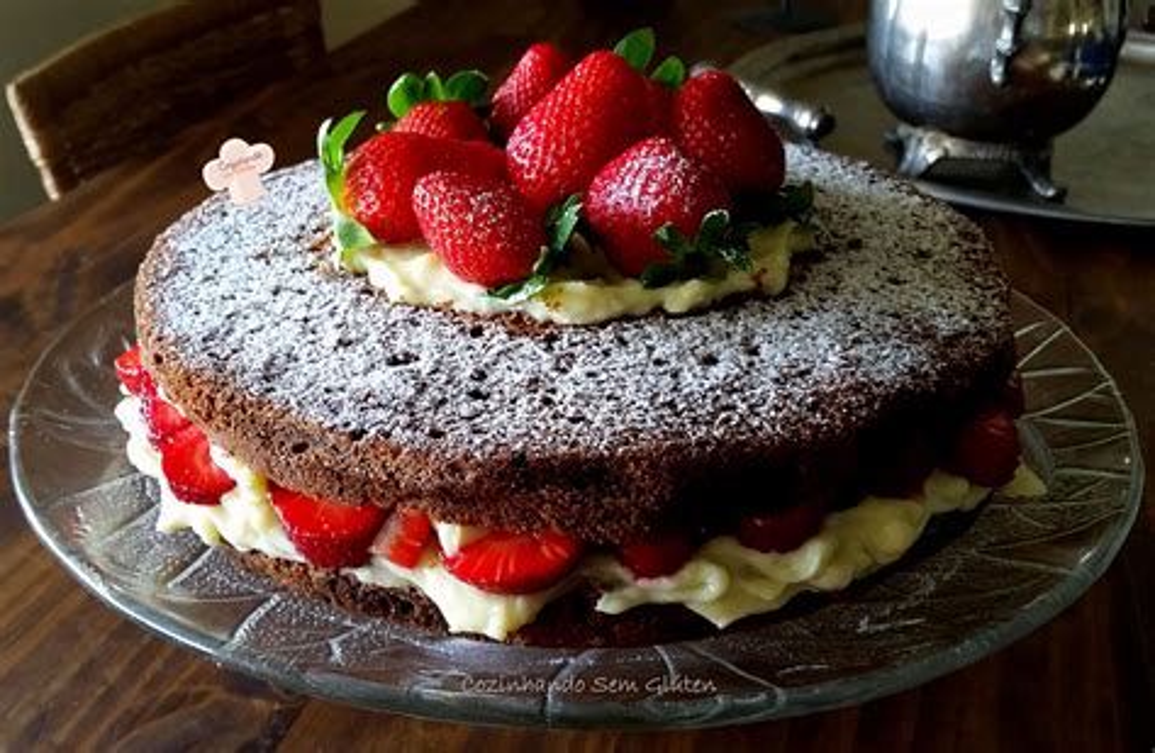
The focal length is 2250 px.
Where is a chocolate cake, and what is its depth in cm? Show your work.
Position in the image: (568, 386)
Edges: (159, 378), (1007, 357)
Apparent size = sqrt((1007 - 159)^2 + (378 - 357)^2) = 848 px
Actual size ≈ 23.0 cm
Depth = focal length * actual size / apparent size = 2250 * 23.0 / 848 = 61.0 cm
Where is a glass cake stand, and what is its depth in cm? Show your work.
Position in the image: (595, 685)
Edges: (49, 549), (1092, 578)
Apparent size = sqrt((1092 - 49)^2 + (578 - 549)^2) = 1043 px
Actual size ≈ 27.5 cm
Depth = focal length * actual size / apparent size = 2250 * 27.5 / 1043 = 59.3 cm
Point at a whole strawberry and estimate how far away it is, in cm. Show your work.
Position in the image: (578, 130)
Edges: (522, 191), (632, 69)
Apparent size = sqrt((632 - 522)^2 + (191 - 69)^2) = 164 px
Actual size ≈ 4.7 cm
Depth = focal length * actual size / apparent size = 2250 * 4.7 / 164 = 64.5 cm
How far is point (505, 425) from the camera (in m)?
0.58
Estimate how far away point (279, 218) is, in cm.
71.5
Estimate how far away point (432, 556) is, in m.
0.60
